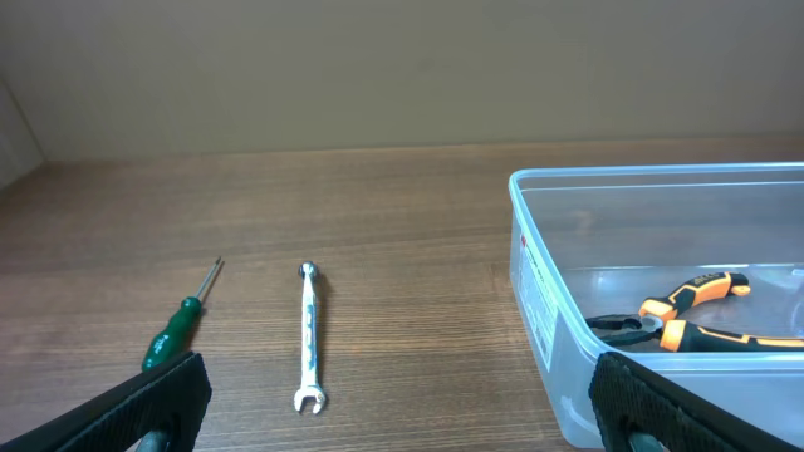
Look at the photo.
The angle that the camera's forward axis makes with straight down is 56°.
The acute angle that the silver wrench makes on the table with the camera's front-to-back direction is 7°.
